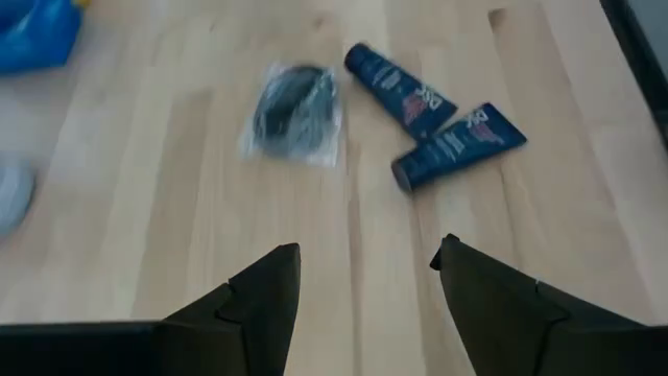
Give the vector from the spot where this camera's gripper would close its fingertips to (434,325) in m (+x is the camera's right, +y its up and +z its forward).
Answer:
(0.054, -0.068, 0.110)

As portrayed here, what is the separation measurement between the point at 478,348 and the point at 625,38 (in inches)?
12.96

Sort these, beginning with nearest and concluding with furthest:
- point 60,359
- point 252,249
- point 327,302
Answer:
1. point 60,359
2. point 327,302
3. point 252,249

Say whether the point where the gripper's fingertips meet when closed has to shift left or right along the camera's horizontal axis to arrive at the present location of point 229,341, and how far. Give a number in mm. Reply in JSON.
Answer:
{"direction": "left", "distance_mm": 27}

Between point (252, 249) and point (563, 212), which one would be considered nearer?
point (563, 212)

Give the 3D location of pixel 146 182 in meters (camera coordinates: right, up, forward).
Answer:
(-0.186, 0.009, 0.328)

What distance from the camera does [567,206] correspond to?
230 mm

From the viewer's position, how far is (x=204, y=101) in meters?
0.354

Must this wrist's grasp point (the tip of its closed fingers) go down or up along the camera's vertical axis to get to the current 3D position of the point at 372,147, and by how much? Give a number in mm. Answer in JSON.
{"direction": "up", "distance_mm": 56}

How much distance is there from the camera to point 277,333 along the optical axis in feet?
0.260

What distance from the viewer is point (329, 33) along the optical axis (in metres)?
0.355

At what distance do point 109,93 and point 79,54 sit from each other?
0.097m

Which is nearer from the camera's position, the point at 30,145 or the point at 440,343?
the point at 440,343

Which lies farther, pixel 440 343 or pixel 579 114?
pixel 579 114

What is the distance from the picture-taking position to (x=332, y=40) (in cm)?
35.1

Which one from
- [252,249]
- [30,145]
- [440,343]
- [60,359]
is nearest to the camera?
[60,359]

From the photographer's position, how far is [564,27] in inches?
11.82

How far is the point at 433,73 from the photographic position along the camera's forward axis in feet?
1.016

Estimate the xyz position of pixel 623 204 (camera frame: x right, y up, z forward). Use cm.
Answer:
(19.1, -0.8, 22.3)

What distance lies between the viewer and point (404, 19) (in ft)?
1.122

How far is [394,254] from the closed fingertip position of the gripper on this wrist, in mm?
140

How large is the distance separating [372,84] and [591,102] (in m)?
0.173

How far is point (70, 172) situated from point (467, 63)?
1.366ft

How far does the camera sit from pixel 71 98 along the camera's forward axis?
15.78 inches

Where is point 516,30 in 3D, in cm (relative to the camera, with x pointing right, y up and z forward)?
(16.6, 14.9, 31.0)

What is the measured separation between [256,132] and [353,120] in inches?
3.60

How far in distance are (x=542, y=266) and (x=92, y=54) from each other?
537 mm
